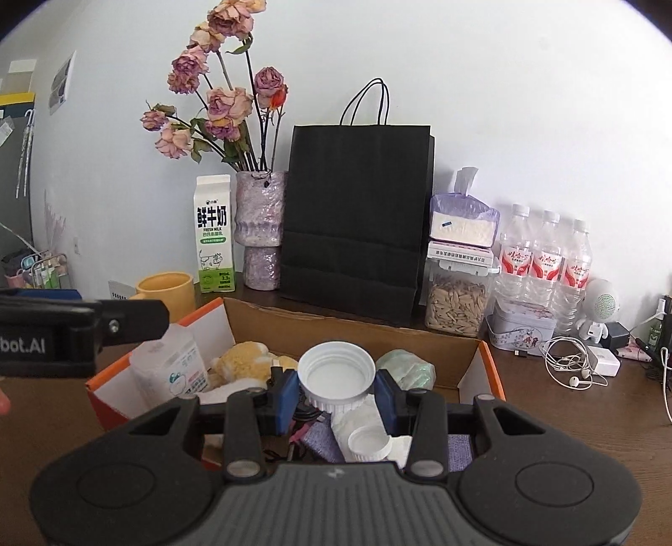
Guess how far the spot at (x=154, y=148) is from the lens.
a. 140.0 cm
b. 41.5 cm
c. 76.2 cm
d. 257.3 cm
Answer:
c
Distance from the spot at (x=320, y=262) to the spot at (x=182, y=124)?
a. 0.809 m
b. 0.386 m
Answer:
b
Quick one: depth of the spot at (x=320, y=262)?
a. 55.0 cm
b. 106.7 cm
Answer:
a
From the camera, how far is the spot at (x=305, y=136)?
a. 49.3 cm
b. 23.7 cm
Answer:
a
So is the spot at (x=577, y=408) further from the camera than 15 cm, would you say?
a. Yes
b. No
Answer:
a
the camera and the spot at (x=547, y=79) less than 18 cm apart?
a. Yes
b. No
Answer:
b
